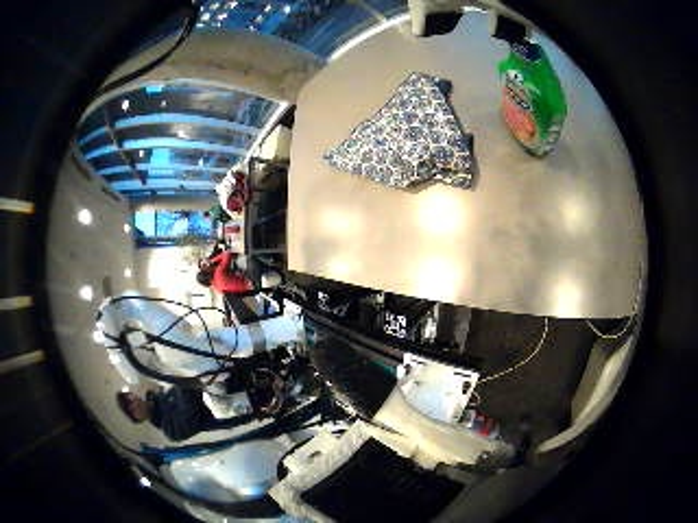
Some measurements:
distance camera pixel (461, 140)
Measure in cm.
19.0 centimeters
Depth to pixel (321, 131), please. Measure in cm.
49.0 centimeters
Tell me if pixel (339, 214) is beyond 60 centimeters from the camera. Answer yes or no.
No
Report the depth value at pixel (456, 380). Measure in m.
0.186 meters
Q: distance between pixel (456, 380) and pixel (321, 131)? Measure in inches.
29.7 inches
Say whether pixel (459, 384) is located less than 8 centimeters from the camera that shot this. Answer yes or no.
No
